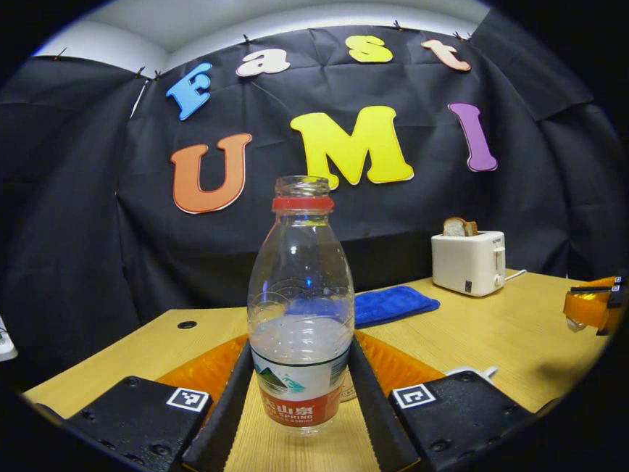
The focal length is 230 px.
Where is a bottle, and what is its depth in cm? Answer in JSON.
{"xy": [299, 301], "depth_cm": 9.6}
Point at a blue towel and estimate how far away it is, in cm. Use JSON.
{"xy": [386, 305], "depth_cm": 43.4}
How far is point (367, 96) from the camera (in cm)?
60.3
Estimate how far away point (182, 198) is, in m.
0.65
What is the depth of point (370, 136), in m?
0.60
